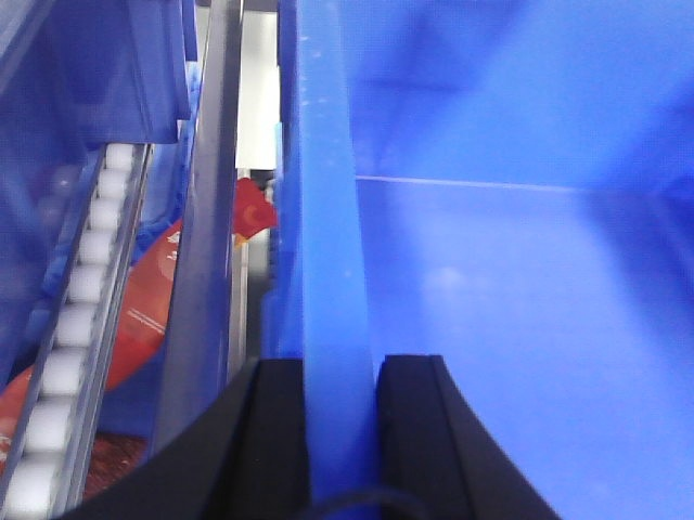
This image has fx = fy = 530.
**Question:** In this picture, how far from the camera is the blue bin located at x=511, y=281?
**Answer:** About 32.2 centimetres from the camera.

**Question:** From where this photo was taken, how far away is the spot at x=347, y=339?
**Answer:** The spot at x=347, y=339 sits about 11.3 centimetres away.

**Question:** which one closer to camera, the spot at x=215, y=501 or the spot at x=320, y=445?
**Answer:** The spot at x=215, y=501 is in front.

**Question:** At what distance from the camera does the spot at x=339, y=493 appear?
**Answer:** I'd estimate 8.8 centimetres.

